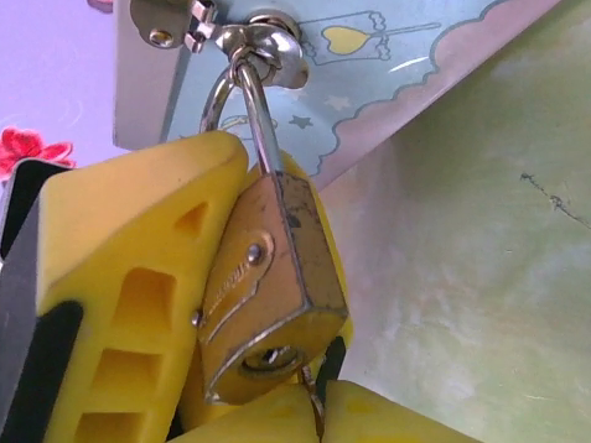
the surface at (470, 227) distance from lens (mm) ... 138
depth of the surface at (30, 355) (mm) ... 68
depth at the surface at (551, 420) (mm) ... 107
